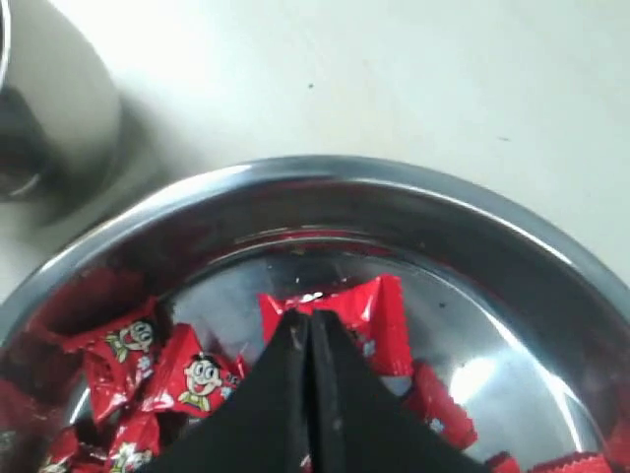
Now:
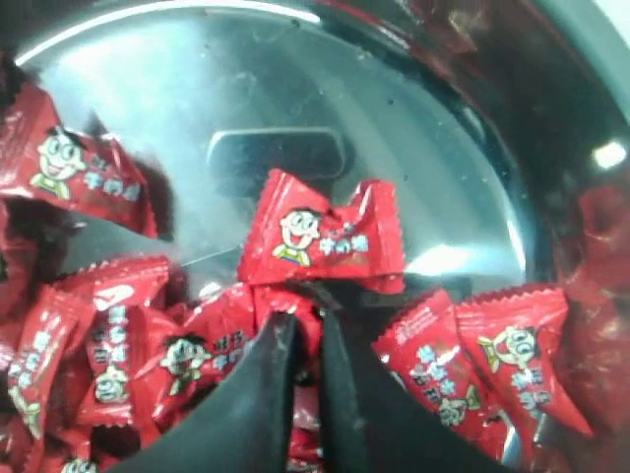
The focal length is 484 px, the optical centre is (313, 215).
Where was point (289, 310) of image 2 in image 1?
moved
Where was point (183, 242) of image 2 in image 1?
hidden
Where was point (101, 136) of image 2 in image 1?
[221, 349]
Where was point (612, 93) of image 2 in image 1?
[615, 309]
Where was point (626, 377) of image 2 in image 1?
out of view
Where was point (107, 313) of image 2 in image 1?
out of view
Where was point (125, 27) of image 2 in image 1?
[240, 266]
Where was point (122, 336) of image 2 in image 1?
out of view
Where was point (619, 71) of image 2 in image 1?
[617, 295]
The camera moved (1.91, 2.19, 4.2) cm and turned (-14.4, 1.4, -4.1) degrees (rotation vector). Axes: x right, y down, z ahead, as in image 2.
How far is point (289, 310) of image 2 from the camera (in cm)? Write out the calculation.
In image 1: it moved, so can't triangulate
Estimated depth: about 11.0 cm
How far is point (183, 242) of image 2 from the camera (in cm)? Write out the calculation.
In image 1: hidden, so can't triangulate
Estimated depth: about 13.5 cm
